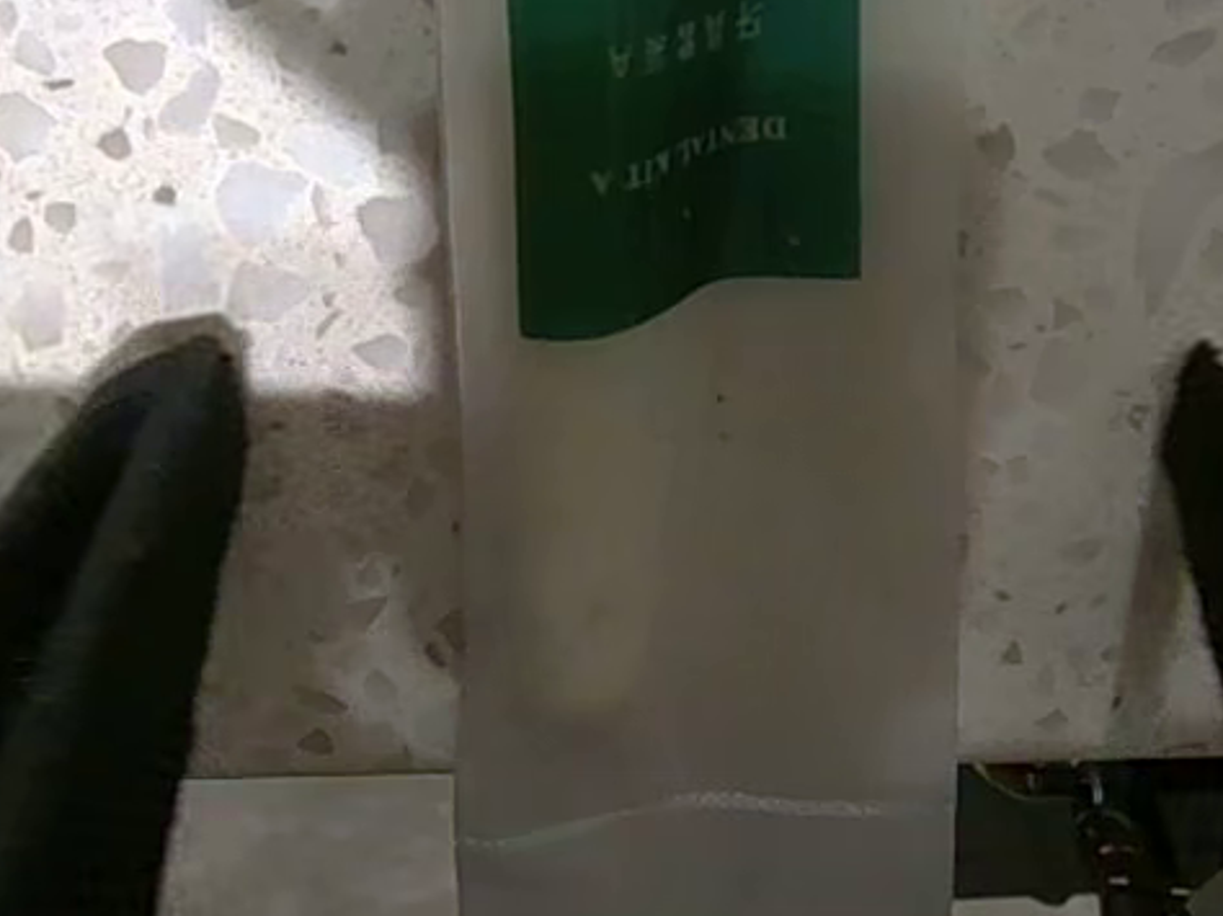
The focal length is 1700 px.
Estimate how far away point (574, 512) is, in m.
0.133
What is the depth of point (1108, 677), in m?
0.138
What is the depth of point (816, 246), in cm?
12.4
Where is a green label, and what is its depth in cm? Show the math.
Position in the image: (687, 109)
Edge pixels: (513, 108), (856, 94)
Size in pixels = √((856 − 513)² + (108 − 94)²) = 343 px
True size ≈ 2.4 cm
Depth = focal length × true size / size in pixels = 1700 × 2.4 / 343 = 11.9 cm
